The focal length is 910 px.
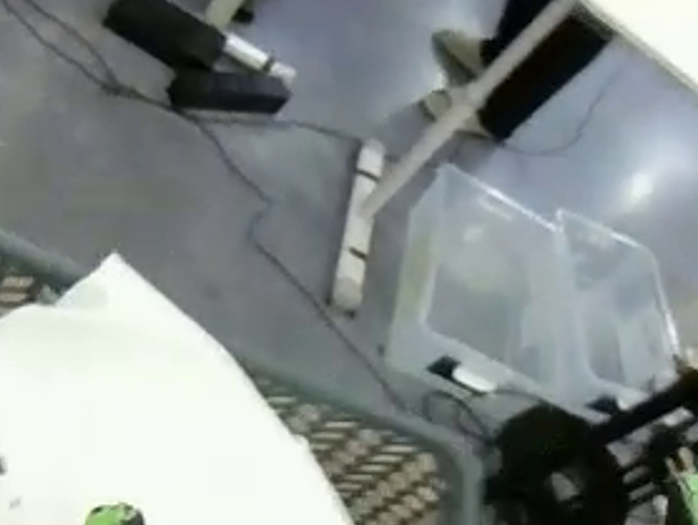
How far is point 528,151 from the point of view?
266.5cm

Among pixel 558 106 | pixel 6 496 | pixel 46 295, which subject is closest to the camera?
pixel 6 496

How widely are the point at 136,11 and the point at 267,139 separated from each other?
0.421 meters

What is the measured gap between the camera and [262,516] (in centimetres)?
38.4

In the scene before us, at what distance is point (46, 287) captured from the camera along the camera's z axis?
1.345 feet

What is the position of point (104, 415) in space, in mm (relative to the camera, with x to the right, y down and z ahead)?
(-102, 63, 368)

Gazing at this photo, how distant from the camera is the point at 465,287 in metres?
2.068

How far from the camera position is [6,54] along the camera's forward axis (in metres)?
1.793

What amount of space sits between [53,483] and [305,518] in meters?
0.113

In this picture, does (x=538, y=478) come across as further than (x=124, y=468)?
Yes

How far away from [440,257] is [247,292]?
1.630ft

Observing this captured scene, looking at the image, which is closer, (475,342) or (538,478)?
(538,478)

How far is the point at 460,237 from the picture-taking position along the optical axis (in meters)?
2.133

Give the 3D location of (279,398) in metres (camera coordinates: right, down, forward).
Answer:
(-0.035, 0.067, 0.450)

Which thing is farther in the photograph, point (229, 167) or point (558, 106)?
point (558, 106)

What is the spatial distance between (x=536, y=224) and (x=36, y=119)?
1.182 metres

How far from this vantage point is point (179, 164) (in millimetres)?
1890

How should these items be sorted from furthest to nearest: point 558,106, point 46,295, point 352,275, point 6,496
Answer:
point 558,106, point 352,275, point 46,295, point 6,496

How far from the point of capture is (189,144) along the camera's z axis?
76.21 inches

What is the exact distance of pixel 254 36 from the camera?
2269mm

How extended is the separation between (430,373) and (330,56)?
3.153 ft

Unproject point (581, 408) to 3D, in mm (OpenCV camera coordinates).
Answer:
(520, 329, 1997)

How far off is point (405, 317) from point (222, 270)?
388mm
